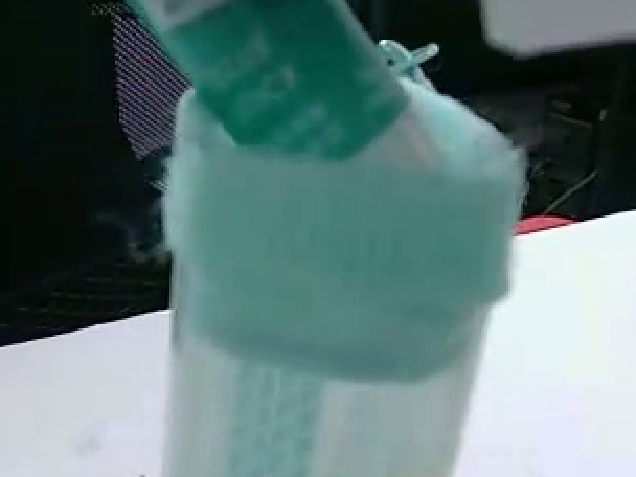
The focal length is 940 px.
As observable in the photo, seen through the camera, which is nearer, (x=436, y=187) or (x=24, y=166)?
(x=436, y=187)

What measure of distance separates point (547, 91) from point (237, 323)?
2.911 m

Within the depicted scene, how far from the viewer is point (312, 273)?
0.255 feet

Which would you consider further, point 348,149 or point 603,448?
point 603,448

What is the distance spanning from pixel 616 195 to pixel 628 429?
6.821 ft

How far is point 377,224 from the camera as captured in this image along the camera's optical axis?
77 mm

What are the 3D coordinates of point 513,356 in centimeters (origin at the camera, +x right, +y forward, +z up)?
(10.6, 52.5, -6.5)

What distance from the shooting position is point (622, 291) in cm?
60.1

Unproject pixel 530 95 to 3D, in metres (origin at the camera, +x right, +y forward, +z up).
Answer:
(0.603, 2.862, 0.406)

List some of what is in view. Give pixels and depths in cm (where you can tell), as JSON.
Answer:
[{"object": "stick", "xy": [264, 65]}, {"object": "pouch", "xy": [306, 450], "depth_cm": 8.3}]

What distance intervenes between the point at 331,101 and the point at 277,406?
2.6 centimetres

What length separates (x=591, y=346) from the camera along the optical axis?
539 millimetres

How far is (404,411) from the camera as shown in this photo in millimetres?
83

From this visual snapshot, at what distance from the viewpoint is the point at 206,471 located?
0.087 m

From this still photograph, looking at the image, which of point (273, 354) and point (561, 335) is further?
point (561, 335)

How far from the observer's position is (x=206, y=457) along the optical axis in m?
0.086

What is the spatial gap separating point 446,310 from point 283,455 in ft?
0.064

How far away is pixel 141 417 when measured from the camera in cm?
46.0
